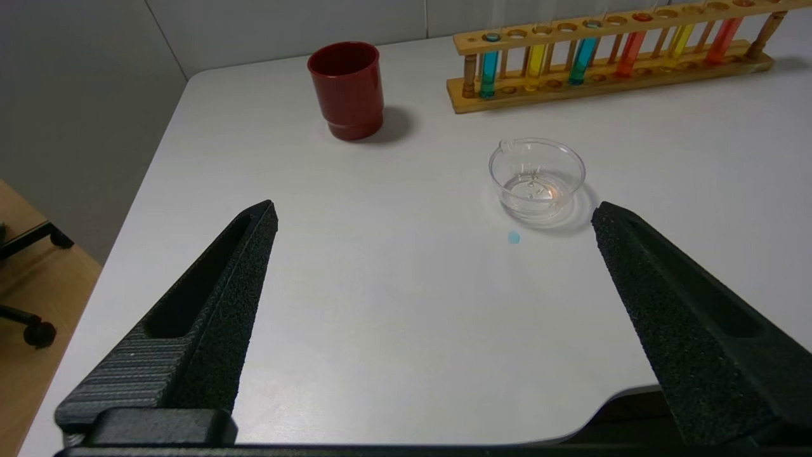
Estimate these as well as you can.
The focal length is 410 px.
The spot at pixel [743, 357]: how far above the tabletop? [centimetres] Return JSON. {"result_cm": 24.0}
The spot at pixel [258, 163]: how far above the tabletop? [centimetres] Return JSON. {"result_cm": 0.0}
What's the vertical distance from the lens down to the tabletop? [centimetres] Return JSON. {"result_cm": 31.2}
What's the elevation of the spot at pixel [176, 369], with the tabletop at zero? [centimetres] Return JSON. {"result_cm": 24.7}
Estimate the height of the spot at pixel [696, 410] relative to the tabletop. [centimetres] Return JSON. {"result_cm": 22.5}
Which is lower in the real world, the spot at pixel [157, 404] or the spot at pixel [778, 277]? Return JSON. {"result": "spot at pixel [778, 277]"}
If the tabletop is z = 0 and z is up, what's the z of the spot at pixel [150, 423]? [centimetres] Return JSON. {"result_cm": 25.0}
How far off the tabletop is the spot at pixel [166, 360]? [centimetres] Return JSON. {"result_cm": 24.6}
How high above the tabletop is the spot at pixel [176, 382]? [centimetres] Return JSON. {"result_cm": 24.7}
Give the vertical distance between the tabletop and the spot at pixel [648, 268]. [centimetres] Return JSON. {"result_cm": 22.8}
